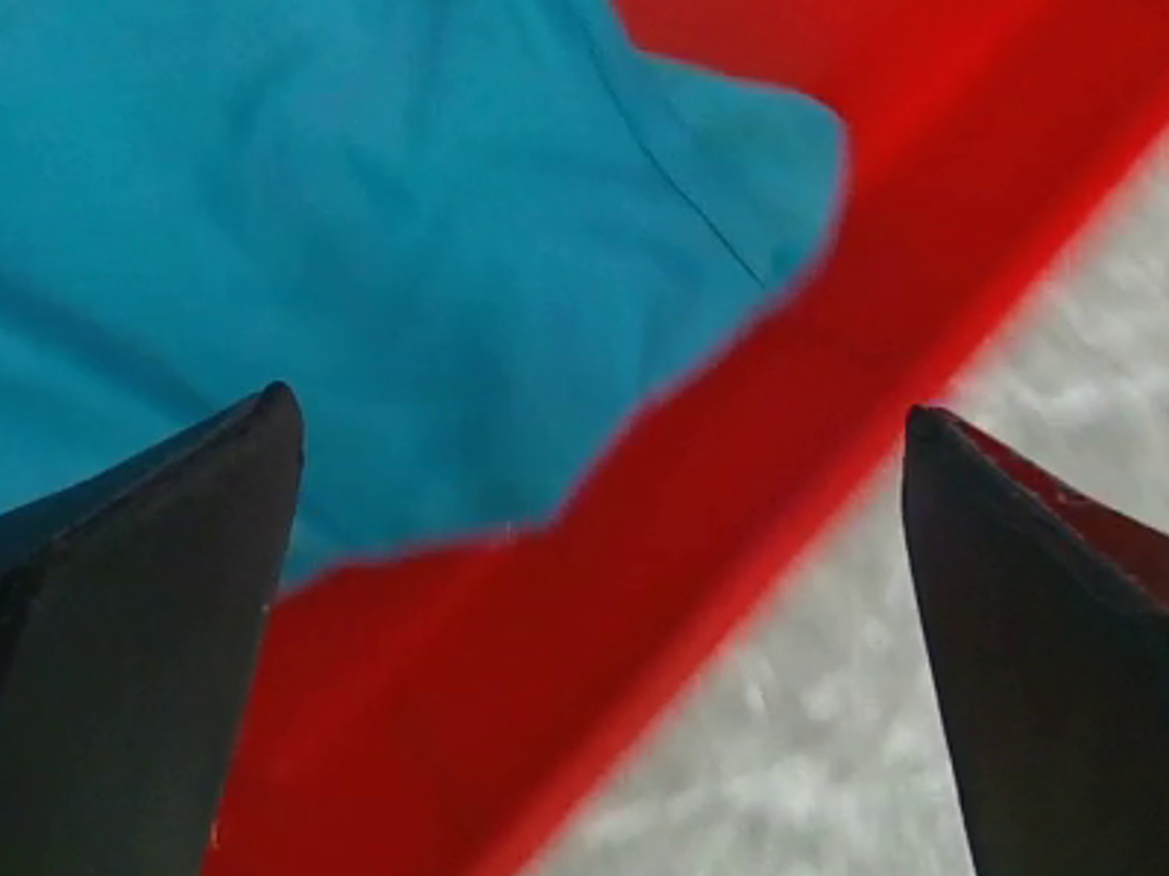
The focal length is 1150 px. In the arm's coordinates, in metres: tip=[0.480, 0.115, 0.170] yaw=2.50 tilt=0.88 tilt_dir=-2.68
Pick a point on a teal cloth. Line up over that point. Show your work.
Teal cloth: pixel (174, 60)
Going straight down, the gripper lands at: (356, 307)
Gap right in the image ~ -0.038 m
Gap up in the image ~ 0.053 m
Image right, in the arm's axes = (cos(yaw), sin(yaw)) = (cos(2.50), sin(2.50)) = (-0.801, 0.598)
Image up, in the arm's axes = (-sin(yaw), cos(yaw)) = (-0.598, -0.801)
Move = gap right * image right + gap up * image up = -0.038 * (-0.801, 0.598) + 0.053 * (-0.598, -0.801) = (-0.001, -0.065) m
New position = tip + move = (0.480, 0.115) + (-0.001, -0.065) = (0.479, 0.050) m
Length of the move = sqrt((-0.001)**2 + (-0.065)**2) = 0.065 m
Lined up already (within 0.02 m)? 0.065 >= 0.02, so no
